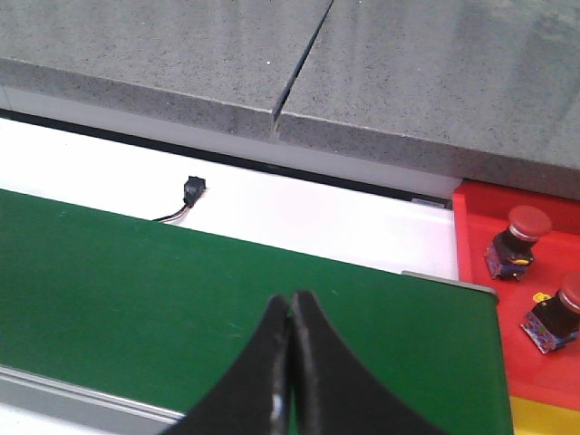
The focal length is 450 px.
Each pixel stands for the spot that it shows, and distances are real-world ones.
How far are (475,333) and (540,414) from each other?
8.5cm

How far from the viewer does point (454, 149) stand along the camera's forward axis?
47.0 cm

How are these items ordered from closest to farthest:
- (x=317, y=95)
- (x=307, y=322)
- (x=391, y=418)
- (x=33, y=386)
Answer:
(x=391, y=418) < (x=307, y=322) < (x=33, y=386) < (x=317, y=95)

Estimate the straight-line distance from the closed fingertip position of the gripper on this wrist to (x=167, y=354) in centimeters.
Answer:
21.8

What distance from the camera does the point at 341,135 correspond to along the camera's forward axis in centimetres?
49.0

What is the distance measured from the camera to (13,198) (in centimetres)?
40.0

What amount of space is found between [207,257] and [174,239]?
35 mm

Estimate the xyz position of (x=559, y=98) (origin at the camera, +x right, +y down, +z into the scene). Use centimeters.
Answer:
(33.9, -13.5, 56.1)

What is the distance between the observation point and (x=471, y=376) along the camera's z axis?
0.311 metres

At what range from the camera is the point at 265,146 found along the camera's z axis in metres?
0.541

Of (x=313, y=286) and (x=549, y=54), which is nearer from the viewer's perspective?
(x=313, y=286)

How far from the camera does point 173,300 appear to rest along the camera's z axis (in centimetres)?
33.6

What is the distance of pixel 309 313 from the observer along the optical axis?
99 mm

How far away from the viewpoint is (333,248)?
47.7 cm

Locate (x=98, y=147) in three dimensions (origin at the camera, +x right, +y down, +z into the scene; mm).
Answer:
(-242, -77, 575)

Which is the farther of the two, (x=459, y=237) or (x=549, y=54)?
(x=549, y=54)

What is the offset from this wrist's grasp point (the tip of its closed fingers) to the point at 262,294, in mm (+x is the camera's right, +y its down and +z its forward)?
(-22, 35, 228)

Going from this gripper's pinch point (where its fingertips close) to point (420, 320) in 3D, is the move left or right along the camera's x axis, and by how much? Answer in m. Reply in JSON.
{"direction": "right", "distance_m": 0.098}

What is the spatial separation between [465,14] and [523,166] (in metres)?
0.406

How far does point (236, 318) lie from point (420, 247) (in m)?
0.245

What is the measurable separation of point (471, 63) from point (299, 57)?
23.7 centimetres

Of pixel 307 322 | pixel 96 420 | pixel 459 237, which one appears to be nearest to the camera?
pixel 307 322

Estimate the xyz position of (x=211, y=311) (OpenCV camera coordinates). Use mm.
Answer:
(-56, 77, 332)

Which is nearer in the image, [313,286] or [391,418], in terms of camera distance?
[391,418]

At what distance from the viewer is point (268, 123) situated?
50.0cm

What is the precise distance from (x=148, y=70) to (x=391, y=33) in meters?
0.362

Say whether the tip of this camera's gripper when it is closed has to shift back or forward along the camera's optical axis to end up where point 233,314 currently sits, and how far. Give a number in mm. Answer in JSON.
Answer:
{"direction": "forward", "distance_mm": 214}
